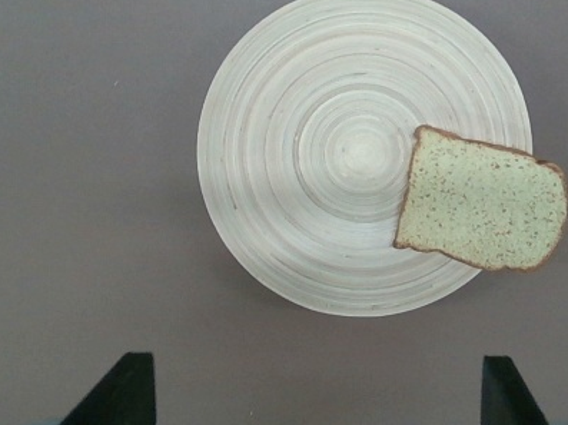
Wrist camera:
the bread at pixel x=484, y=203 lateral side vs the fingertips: right
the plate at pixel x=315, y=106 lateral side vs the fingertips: left
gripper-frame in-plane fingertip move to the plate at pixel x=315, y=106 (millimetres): 28 left, then 77 up
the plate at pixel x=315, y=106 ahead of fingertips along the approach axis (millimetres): 362
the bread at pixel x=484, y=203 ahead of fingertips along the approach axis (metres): 0.324
